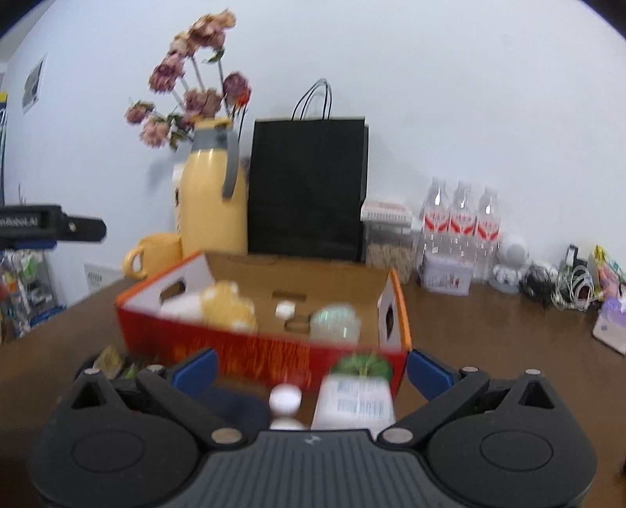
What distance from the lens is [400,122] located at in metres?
0.578

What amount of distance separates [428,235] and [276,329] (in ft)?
1.316

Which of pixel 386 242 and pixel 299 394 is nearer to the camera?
pixel 299 394

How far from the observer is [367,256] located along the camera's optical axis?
0.589 metres

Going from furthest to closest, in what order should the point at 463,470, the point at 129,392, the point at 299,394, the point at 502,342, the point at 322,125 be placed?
the point at 322,125, the point at 502,342, the point at 299,394, the point at 129,392, the point at 463,470

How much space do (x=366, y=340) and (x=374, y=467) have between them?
348 millimetres

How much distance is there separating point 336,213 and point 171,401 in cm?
55.0

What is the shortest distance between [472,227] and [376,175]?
252 mm

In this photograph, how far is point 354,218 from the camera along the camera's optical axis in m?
0.572

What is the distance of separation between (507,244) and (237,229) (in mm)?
584

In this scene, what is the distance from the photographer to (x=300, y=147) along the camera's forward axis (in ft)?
1.848

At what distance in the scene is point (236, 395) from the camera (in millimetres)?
232

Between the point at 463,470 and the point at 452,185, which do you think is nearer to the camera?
the point at 463,470

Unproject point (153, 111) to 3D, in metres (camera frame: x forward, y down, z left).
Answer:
(0.719, -0.554, 0.520)

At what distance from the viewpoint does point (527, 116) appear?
472 mm

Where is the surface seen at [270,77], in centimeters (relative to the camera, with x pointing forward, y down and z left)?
(60.9, -52.9, 11.0)

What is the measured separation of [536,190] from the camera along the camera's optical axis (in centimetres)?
52.9

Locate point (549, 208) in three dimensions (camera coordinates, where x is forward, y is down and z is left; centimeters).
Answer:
(53.1, -18.3, -58.8)

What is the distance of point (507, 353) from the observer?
0.349 metres

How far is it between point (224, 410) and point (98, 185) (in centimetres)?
116.0

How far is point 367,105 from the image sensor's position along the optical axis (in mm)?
584

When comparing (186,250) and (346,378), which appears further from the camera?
(186,250)

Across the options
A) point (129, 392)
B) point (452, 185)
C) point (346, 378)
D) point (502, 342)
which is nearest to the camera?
point (129, 392)
